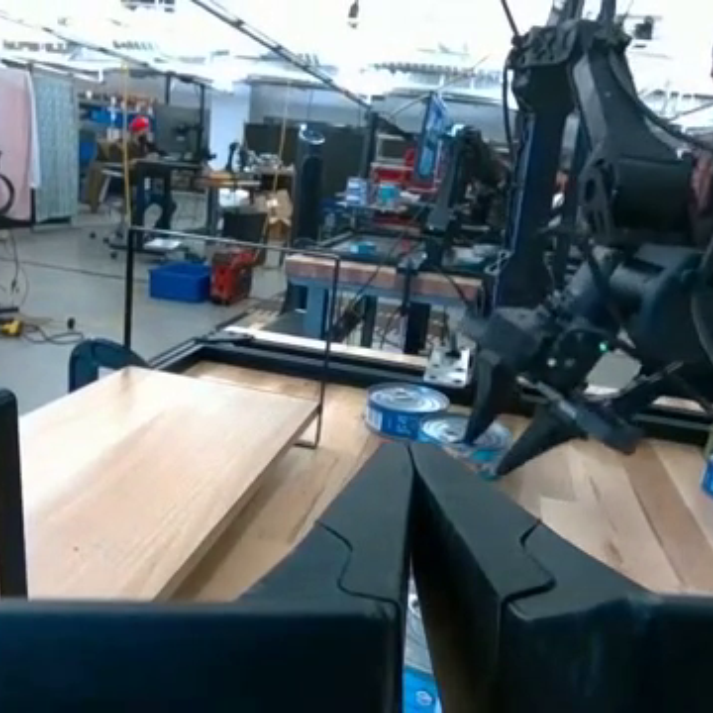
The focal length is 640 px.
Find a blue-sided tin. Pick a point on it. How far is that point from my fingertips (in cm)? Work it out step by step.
Where the fingertips would meet: pixel (413, 475), depth ≈ 11.0 cm
Blue-sided tin: pixel (405, 405), depth ≈ 64.8 cm
Ahead = object depth - fingertip depth = 64.8 - 11.0 = 53.8 cm
Right of the fingertips ≈ 4.1 cm
Down from the fingertips ≈ 2.3 cm
Distance = √(ahead² + right² + down²) = √(53.8² + 4.1² + 2.3²) = 54.0 cm
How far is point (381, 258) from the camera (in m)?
2.008
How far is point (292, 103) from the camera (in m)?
3.887
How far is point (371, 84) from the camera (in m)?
3.531
